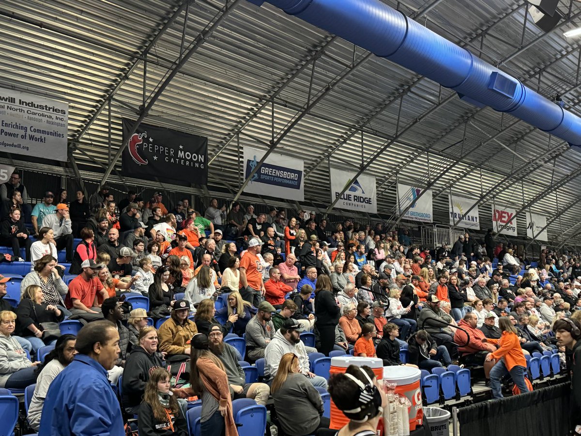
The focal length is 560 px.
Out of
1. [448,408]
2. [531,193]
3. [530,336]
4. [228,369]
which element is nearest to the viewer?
[228,369]

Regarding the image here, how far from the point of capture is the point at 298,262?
1328cm

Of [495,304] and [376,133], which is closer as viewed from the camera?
[495,304]

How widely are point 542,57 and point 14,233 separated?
1615 centimetres

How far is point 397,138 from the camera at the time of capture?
1891 centimetres

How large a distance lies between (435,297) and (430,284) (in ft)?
9.59

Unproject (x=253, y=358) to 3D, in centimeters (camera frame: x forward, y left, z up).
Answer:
(739, 49, -187)

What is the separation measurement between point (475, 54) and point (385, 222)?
317 inches

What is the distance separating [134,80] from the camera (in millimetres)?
13789

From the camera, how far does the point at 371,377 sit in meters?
2.80

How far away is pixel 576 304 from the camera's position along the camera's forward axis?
57.2 ft

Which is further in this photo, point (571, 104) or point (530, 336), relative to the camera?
point (571, 104)

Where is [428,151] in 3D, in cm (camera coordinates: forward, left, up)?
(2088, -520, 249)

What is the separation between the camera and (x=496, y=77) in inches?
536

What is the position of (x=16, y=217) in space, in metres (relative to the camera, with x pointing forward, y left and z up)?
(9.72, 4.79, 0.01)

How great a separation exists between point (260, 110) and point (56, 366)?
12151 mm

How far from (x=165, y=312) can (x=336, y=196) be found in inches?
437

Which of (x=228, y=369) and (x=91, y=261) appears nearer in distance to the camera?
(x=228, y=369)

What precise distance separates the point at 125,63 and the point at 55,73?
1.59 m

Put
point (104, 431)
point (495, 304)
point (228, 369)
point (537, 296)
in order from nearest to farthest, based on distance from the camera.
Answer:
1. point (104, 431)
2. point (228, 369)
3. point (495, 304)
4. point (537, 296)

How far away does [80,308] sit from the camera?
7133mm

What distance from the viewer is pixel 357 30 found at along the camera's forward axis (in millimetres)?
10469

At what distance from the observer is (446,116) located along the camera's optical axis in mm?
19641
